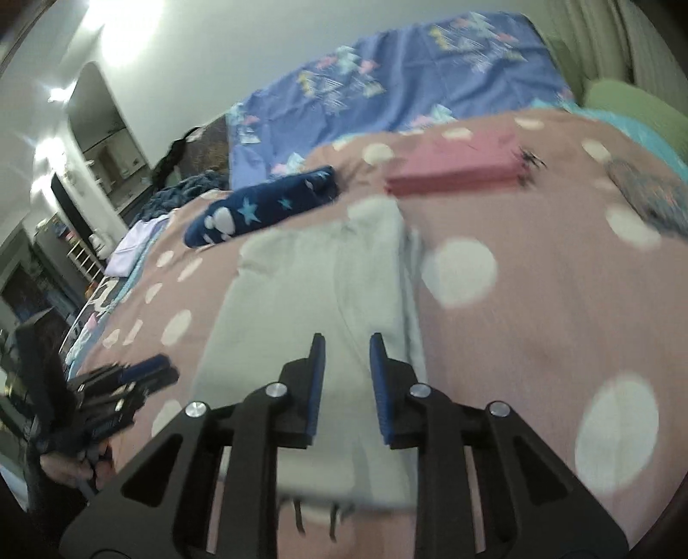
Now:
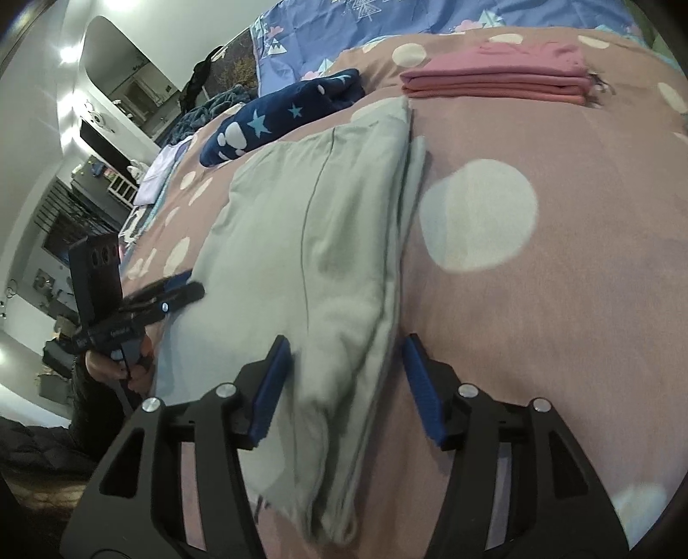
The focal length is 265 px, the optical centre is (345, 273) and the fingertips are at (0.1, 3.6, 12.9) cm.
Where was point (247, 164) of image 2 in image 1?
[251, 247]
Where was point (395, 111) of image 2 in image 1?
[392, 210]
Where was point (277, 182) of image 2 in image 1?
[294, 262]
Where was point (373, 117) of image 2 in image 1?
[375, 215]
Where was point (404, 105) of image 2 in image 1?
[397, 205]
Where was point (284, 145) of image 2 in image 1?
[292, 233]
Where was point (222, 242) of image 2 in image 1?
[244, 310]
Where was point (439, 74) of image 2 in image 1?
[413, 177]
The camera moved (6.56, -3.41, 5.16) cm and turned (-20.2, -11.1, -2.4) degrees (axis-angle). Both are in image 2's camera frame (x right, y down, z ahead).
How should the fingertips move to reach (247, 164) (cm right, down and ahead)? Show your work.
Same point in image 1: (251, 247)
Lens distortion: too large to triangulate
Depth: about 28.0 cm
Right of the camera: about -11.7 cm
Down from the camera: about -12.9 cm
From the fingertips = (right, down, depth) - fingertips = (-11.7, -12.9, 28.0) - (0.1, 3.6, 12.9) = (-11.8, -16.5, 15.1) cm
Between the fingers? no
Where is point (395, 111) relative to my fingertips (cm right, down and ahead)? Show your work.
Same point in image 1: (392, 210)
Lens distortion: too large to triangulate
Depth: about 18.6 cm
Right of the camera: about 4.2 cm
Down from the camera: about -13.4 cm
From the fingertips = (right, down, depth) - fingertips = (4.2, -13.4, 18.6) - (0.1, 3.6, 12.9) = (4.1, -17.0, 5.7) cm
Between the fingers? no
